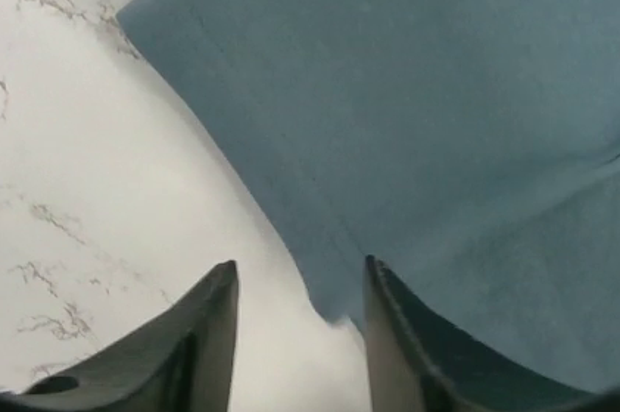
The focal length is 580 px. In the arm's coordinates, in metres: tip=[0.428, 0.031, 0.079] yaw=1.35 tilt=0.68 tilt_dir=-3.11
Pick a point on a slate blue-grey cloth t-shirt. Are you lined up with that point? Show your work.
Slate blue-grey cloth t-shirt: at (476, 68)
Spot straight below the gripper: (336, 214)
Gap right in the picture ≈ 0.047 m
Gap up in the picture ≈ 0.052 m
Picture right, in the arm's axes = (cos(yaw), sin(yaw)) = (cos(1.35), sin(1.35)) = (0.219, 0.976)
Picture up, in the arm's axes = (-sin(yaw), cos(yaw)) = (-0.976, 0.219)
Move = gap right × picture right + gap up × picture up = 0.047 × (0.219, 0.976) + 0.052 × (-0.976, 0.219) = (-0.040, 0.057) m
Goal = tip + move = (0.428, 0.031) + (-0.040, 0.057) = (0.388, 0.088) m
Length of the move = √((-0.040)² + 0.057²) = 0.070 m
Lined up (within 0.02 m)? 0.070 ≥ 0.02, so no
